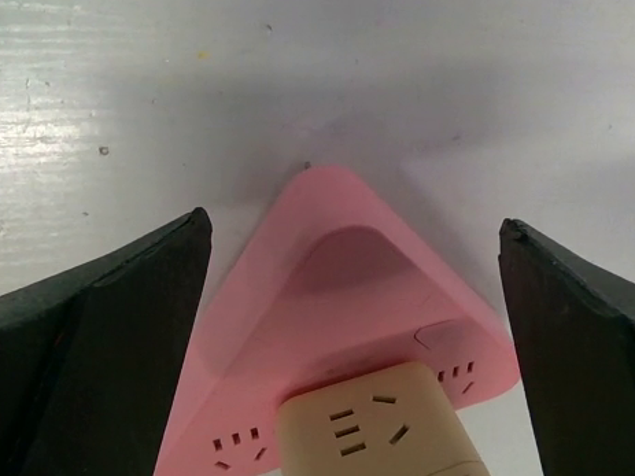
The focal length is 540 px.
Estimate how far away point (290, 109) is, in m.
0.182
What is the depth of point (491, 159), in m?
0.216
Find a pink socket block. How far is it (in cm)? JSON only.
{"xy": [336, 294], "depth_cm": 16.4}
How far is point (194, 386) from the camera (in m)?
0.175
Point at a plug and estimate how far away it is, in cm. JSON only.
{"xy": [384, 428], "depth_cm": 16.4}
